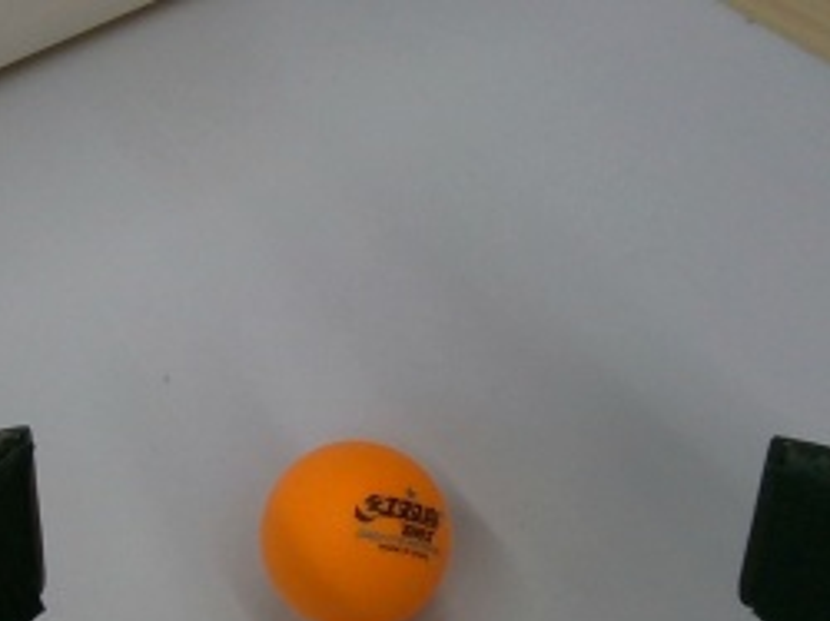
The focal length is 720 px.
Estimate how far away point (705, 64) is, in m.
0.249
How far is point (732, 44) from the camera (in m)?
0.254
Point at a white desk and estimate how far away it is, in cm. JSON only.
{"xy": [546, 250], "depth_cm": 21.4}
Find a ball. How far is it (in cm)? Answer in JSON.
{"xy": [353, 536], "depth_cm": 13.6}
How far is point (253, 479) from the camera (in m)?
0.185
